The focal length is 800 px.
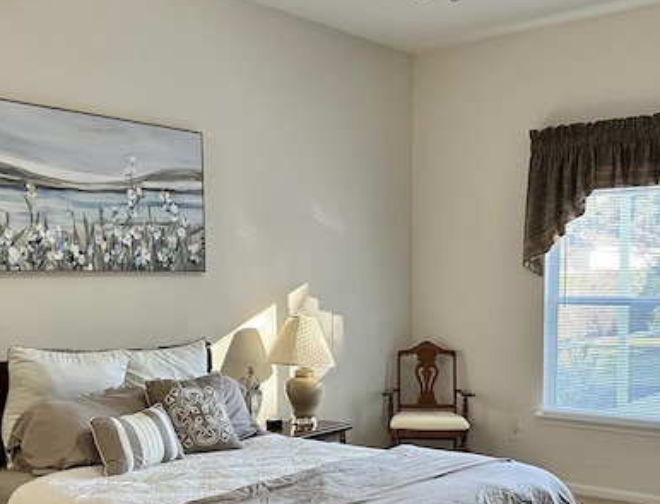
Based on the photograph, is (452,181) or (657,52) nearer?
(657,52)

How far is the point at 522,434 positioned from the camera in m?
5.22

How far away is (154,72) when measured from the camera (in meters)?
4.20

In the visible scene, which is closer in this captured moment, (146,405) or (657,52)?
(146,405)

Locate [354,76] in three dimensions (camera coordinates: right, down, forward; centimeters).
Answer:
(17, -117, 536)

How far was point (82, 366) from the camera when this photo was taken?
3564 mm

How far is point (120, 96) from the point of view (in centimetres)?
406

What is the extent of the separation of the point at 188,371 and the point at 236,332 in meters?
0.64

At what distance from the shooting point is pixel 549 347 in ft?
16.9

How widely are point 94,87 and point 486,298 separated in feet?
9.35

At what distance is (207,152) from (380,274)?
1.65 meters

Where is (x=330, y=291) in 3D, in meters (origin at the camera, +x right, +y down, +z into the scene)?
(0.01, 0.26, 5.16)

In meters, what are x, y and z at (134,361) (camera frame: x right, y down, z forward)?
(-0.91, 0.51, 3.78)

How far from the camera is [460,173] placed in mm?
5569

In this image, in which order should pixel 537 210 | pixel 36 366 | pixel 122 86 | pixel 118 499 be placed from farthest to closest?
pixel 537 210
pixel 122 86
pixel 36 366
pixel 118 499

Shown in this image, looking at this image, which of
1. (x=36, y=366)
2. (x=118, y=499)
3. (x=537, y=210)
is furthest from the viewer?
(x=537, y=210)

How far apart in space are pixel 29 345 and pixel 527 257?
2993mm

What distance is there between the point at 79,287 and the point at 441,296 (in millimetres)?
2677

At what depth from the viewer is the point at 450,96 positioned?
18.5 feet

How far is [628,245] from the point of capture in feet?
15.8

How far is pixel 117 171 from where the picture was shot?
4000mm

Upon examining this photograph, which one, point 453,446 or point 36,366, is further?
point 453,446

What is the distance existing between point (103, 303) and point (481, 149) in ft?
9.16
